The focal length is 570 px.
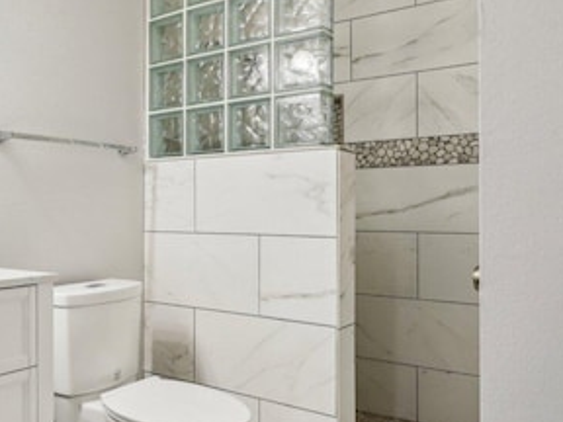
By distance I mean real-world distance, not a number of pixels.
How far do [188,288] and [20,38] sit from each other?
115cm

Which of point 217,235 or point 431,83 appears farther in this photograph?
point 431,83

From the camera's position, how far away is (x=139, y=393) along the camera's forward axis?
5.86 feet

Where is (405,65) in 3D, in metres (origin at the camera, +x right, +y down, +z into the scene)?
(0.54, -0.67, 2.78)

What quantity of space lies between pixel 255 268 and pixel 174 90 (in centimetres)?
87

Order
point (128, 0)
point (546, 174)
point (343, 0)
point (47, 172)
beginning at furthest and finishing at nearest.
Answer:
point (343, 0)
point (128, 0)
point (47, 172)
point (546, 174)

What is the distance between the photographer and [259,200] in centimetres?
215

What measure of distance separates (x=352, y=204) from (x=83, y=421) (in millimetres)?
1190

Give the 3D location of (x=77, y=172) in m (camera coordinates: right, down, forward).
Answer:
(-0.79, -0.15, 2.08)

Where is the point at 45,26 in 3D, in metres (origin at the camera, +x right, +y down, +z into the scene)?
(-0.86, -0.68, 1.95)

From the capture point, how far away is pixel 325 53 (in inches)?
83.0

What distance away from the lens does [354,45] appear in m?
2.91

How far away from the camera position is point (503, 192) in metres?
0.62

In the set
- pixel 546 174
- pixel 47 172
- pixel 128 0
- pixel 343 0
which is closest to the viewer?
pixel 546 174

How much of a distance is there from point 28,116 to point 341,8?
1737 mm

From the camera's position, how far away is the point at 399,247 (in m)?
2.79

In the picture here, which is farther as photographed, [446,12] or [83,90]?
[446,12]

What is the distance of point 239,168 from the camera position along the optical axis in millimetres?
2190

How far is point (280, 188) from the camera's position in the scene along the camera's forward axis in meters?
2.11

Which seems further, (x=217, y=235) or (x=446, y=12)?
(x=446, y=12)

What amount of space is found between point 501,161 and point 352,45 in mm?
2426

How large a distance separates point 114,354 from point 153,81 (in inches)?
47.4

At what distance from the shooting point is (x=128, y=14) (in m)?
2.35
